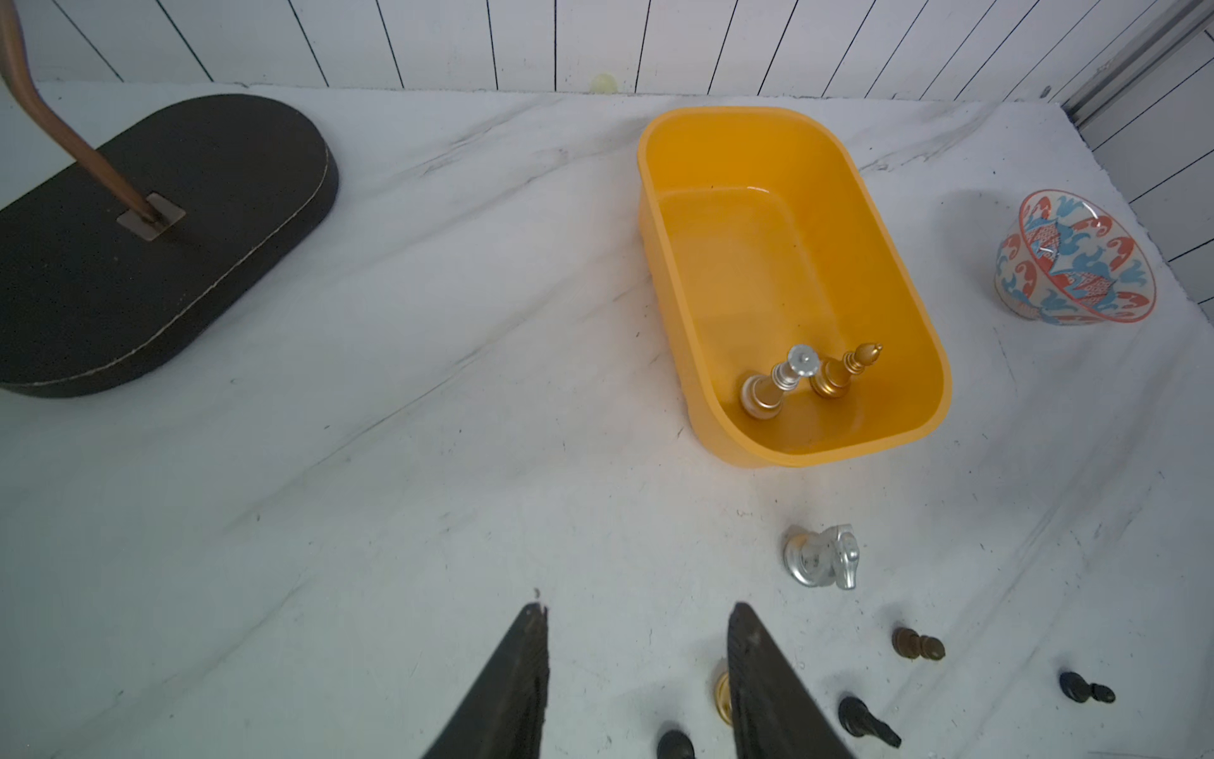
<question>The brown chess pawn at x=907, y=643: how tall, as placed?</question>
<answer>Approximately 2.5 cm.</answer>
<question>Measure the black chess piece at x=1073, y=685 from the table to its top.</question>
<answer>Approximately 2.0 cm.</answer>
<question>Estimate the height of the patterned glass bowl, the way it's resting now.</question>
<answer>Approximately 5.3 cm.</answer>
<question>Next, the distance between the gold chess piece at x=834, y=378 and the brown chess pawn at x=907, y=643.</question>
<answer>Approximately 15.5 cm.</answer>
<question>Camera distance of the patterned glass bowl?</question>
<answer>Approximately 38.5 cm.</answer>
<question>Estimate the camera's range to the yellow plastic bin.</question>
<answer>Approximately 35.1 cm.</answer>
